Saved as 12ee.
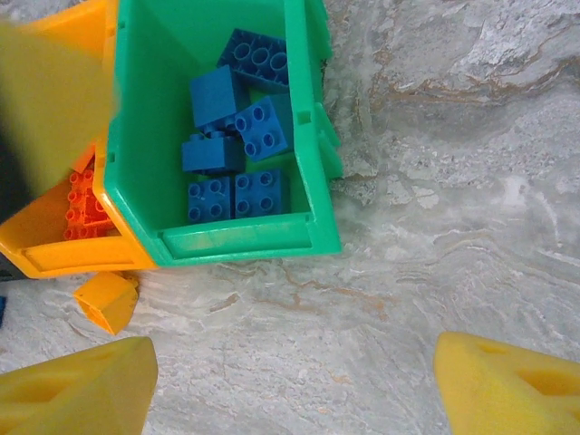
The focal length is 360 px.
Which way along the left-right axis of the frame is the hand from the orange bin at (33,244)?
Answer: Right
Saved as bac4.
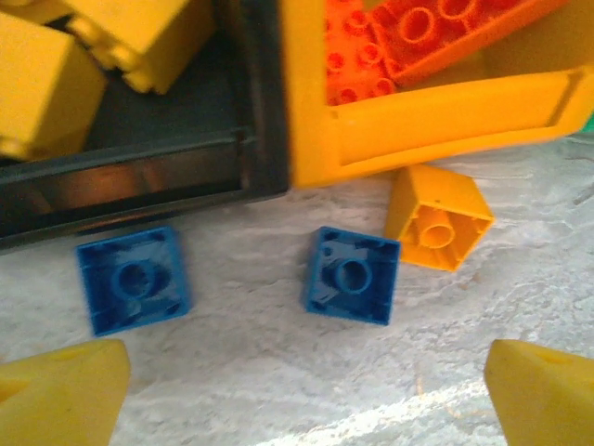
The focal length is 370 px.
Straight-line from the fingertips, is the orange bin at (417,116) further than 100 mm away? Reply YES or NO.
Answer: NO
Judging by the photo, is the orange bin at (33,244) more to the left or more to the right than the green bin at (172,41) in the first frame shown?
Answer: Left
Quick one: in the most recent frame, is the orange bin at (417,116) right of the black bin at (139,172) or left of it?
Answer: Right
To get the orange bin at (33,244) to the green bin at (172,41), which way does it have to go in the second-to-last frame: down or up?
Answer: Up
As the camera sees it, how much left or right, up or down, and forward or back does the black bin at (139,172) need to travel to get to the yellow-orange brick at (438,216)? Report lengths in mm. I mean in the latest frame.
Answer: 102 mm to the right / 12 mm down / 33 mm forward
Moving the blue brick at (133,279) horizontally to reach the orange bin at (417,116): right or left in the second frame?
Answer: Right
